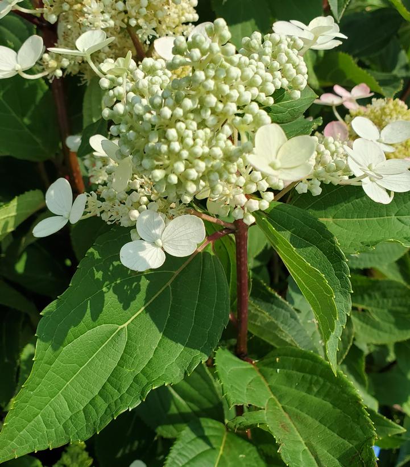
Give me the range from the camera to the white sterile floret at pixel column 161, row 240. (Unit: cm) 28.2 centimeters.
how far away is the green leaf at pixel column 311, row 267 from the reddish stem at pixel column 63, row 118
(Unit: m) 0.198 meters.
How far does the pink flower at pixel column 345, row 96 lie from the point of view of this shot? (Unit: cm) 38.6 centimeters.
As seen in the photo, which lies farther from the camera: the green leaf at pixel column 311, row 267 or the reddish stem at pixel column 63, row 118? The reddish stem.
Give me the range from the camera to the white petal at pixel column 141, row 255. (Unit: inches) 11.0 inches.
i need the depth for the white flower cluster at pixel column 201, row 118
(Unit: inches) 10.2 inches.
